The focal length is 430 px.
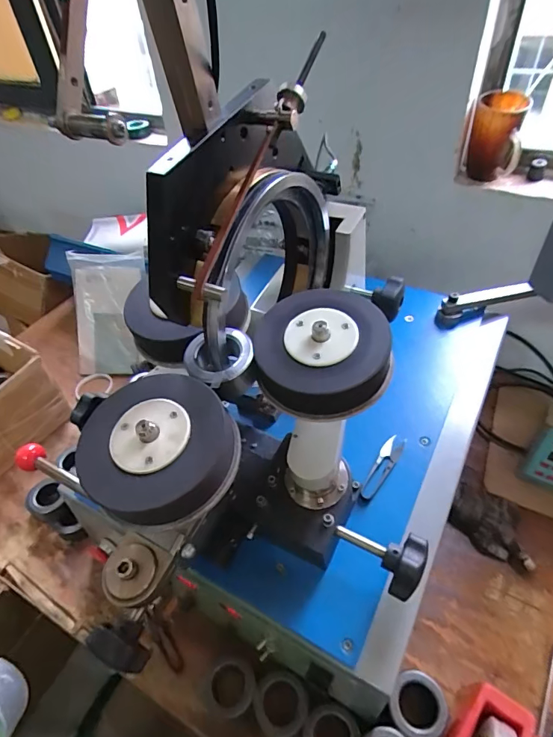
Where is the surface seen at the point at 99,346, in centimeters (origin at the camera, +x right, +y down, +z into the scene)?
(-41.4, -5.1, 100.5)

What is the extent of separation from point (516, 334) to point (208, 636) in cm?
79.7

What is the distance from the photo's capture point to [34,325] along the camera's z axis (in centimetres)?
118.4

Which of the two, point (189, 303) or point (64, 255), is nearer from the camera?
point (189, 303)

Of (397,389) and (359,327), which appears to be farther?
(397,389)

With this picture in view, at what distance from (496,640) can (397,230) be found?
2.421 ft

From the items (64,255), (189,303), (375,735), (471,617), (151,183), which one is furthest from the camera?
(64,255)

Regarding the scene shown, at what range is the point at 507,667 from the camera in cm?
58.3

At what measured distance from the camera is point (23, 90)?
3.791ft

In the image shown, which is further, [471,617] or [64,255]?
[64,255]

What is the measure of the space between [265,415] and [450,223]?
1.813 ft

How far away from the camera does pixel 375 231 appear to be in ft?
3.04

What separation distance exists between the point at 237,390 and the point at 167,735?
1.11 metres

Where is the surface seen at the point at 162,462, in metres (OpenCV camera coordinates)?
(-0.095, 0.079, 0.361)

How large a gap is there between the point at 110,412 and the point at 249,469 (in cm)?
18.4

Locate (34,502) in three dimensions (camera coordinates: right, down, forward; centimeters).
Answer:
(-41.1, 22.8, 73.2)

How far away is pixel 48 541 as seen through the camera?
0.76 metres

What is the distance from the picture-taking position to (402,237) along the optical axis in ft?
2.99

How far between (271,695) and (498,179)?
89.5 centimetres

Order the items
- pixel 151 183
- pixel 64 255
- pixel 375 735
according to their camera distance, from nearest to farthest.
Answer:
1. pixel 151 183
2. pixel 375 735
3. pixel 64 255

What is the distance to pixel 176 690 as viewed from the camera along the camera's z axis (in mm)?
592

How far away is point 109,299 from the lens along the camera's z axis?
99.4 centimetres

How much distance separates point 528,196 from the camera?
0.76 metres
